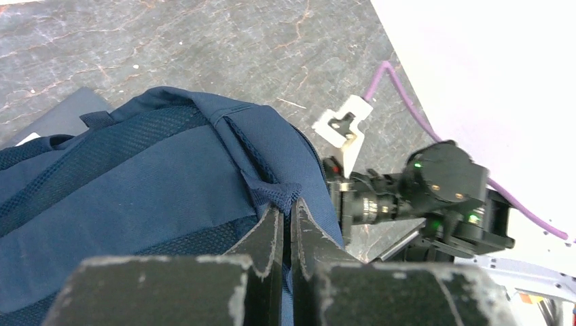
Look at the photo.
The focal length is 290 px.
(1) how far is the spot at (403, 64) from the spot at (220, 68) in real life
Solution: 514mm
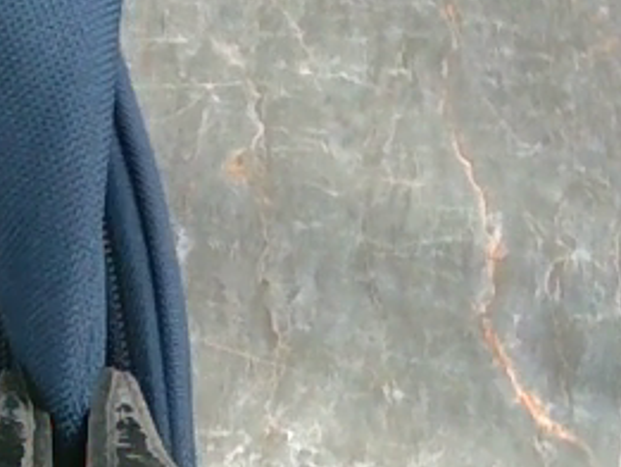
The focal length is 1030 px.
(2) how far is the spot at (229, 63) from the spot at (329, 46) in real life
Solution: 63mm
